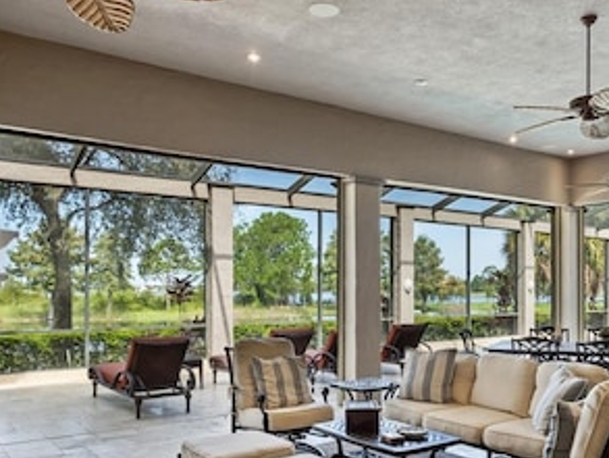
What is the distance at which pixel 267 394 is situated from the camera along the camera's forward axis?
17.2 ft

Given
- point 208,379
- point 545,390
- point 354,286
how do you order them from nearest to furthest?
point 545,390 < point 354,286 < point 208,379

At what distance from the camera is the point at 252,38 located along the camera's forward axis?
234 inches

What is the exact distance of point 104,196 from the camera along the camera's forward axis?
11.0m

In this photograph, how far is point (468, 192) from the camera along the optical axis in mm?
9393

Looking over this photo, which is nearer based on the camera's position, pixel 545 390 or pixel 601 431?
pixel 601 431

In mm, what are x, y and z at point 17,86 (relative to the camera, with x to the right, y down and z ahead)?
(-2545, -1247, 6098)

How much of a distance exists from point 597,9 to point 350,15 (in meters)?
2.00

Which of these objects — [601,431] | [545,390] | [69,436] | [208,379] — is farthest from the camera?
[208,379]

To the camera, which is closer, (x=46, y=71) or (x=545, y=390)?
(x=545, y=390)

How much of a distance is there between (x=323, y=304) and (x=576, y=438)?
9.18 m

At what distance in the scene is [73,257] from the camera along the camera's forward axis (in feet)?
35.3

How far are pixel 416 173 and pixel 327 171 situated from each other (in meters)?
1.52

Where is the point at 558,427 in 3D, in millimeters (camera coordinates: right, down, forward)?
(1301, 1017, 2942)

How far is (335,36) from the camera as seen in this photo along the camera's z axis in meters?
5.79

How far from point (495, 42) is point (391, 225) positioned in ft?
23.8

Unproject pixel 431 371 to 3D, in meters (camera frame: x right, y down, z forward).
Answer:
(1.17, 1.31, 5.44)

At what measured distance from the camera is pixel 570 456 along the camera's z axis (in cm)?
282

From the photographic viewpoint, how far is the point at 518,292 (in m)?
14.4

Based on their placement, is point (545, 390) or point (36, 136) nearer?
point (545, 390)

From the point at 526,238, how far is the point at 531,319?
1990 millimetres

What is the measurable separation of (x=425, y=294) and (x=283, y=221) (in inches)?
139

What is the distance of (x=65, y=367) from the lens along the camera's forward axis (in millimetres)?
10863
